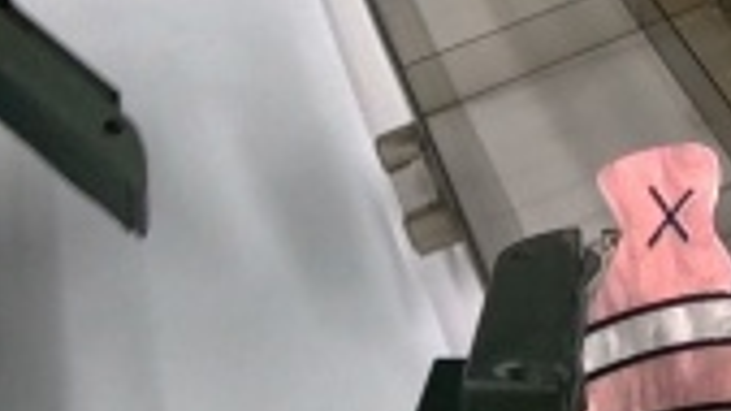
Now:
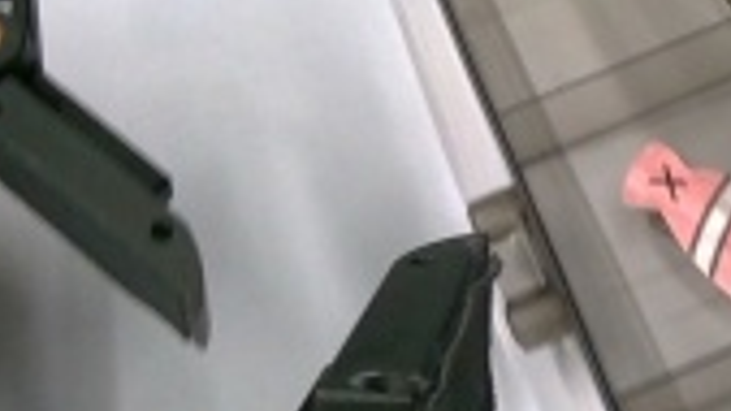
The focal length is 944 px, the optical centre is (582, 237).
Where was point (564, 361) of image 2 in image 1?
[454, 265]
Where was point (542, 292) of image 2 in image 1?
[435, 207]
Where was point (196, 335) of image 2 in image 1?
[137, 224]
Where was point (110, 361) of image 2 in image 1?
[53, 284]
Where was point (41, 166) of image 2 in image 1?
[6, 69]
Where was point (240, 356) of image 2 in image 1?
[175, 274]
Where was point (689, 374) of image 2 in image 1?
hidden
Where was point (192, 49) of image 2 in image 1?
[131, 21]
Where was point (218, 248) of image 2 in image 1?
[153, 189]
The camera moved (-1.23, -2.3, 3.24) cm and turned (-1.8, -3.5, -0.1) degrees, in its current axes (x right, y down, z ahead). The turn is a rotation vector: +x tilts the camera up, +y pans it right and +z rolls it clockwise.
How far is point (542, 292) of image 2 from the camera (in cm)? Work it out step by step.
Match in image 1: (435, 207)
Lens distortion: small
Without the rotation = (435, 207) rotated by (1.8, 3.5, 0.1) degrees = (493, 177)
Parallax in y = 177 - 292 = -115 px
Pixels from centre = 177 - 237 = -60 px
Depth = (focal length * move down - pixels from centre * move ahead) / parallax = (944 * (-2.3) - (-60) * 3.24) / (-115) = (-2171.2 - (-194.4)) / (-115) = -1976.8 / (-115) = 17.2 cm
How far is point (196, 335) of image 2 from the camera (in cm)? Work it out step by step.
Match in image 1: (137, 224)
Lens distortion: small
Without the rotation = (137, 224) rotated by (1.8, 3.5, 0.1) degrees = (205, 194)
Parallax in y = 194 - 335 = -141 px
Pixels from centre = 194 - 237 = -43 px
Depth = (focal length * move down - pixels from centre * move ahead) / parallax = (944 * (-2.3) - (-43) * 3.24) / (-141) = (-2171.2 - (-139.32)) / (-141) = -2031.88 / (-141) = 14.4 cm
